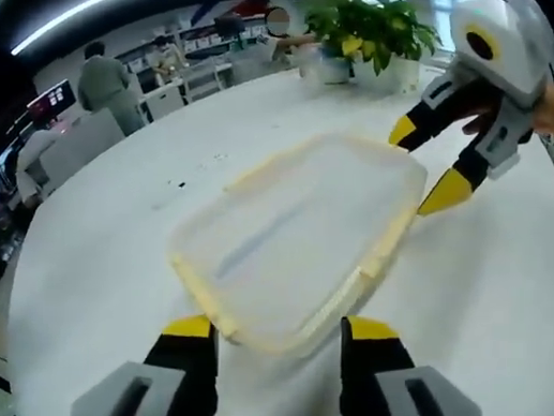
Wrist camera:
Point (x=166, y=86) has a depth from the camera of 226.4 cm.
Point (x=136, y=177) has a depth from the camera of 39.3 cm.
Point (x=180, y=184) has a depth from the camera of 32.5 cm.
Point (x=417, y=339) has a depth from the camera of 11.8 cm.
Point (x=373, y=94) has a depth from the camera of 52.1 cm.
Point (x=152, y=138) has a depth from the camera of 57.1 cm.
